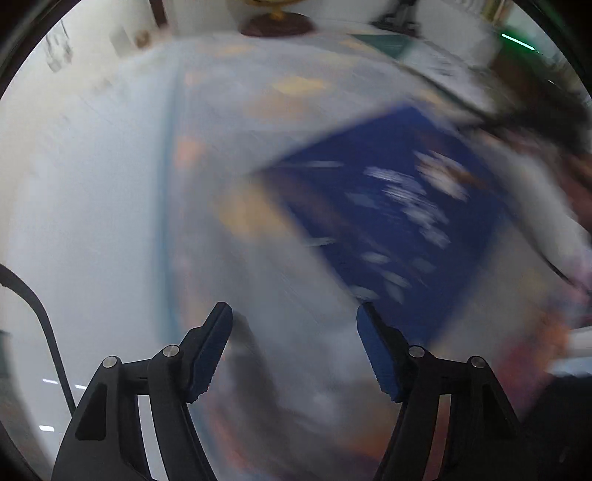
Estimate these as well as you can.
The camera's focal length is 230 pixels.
nearest to cam (the blue book at x=392, y=221|the point at x=331, y=397) - The point at x=331, y=397.
spatial distance the blue book at x=392, y=221 to the pale patterned tablecloth at x=111, y=184 - 9.3 inches.
the point at x=296, y=128 distance from the point at x=466, y=324 - 7.7 inches.
range to the pale patterned tablecloth at x=111, y=184 - 6.1 inches.
